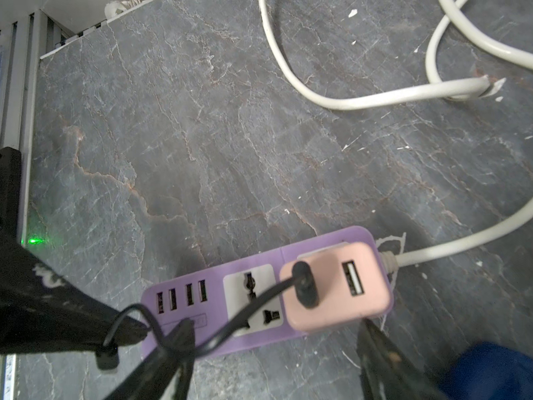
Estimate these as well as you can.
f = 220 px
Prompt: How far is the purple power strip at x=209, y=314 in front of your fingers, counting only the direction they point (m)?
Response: 0.026 meters

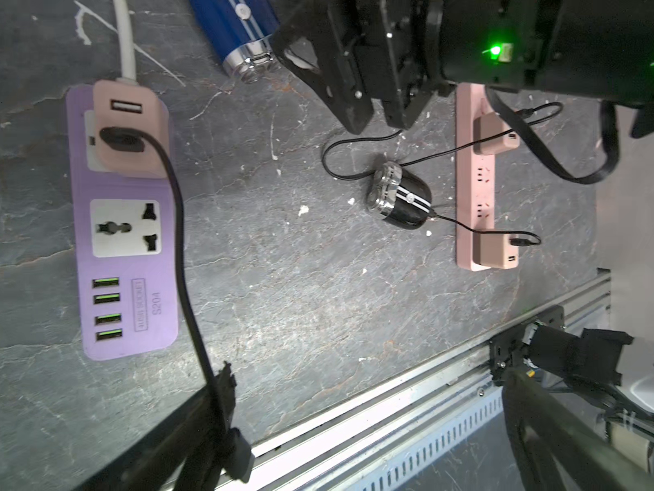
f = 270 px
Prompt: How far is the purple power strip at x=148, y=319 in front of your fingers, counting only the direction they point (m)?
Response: 0.077 meters

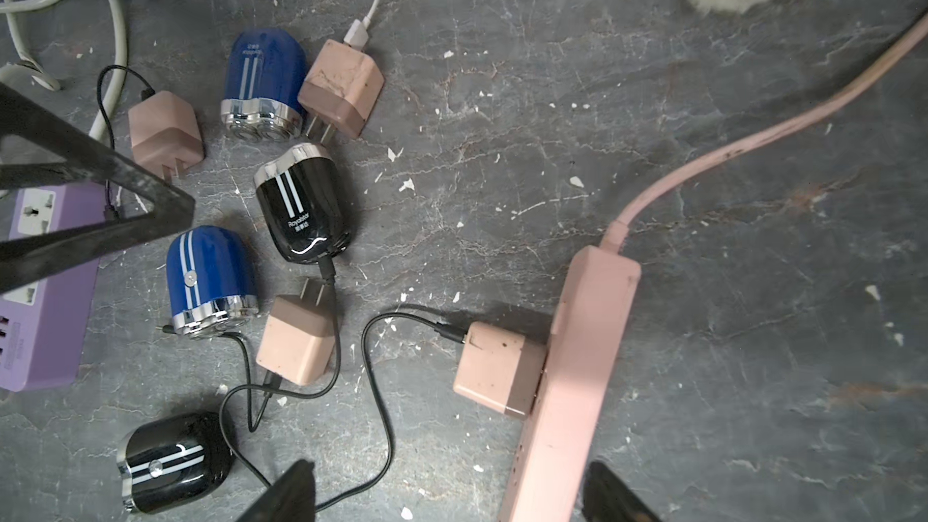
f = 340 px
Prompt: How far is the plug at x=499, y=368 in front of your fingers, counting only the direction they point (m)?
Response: 0.089 meters

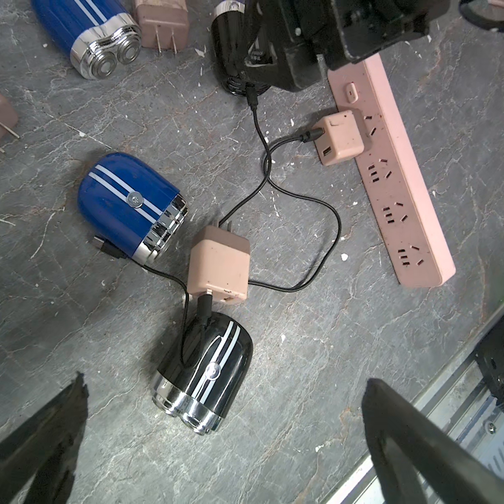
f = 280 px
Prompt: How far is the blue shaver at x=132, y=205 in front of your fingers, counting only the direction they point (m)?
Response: 0.112 meters

